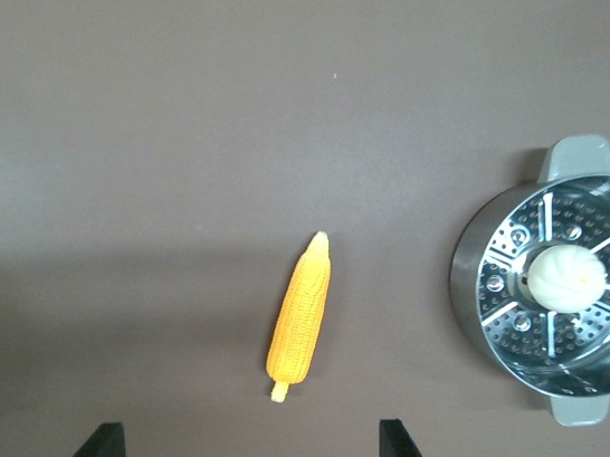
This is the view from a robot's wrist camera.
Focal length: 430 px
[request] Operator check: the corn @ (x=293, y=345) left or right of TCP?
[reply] Right.
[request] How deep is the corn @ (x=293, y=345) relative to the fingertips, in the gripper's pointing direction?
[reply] Approx. 33.2 centimetres.
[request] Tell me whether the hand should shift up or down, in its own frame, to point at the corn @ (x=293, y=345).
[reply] Down.
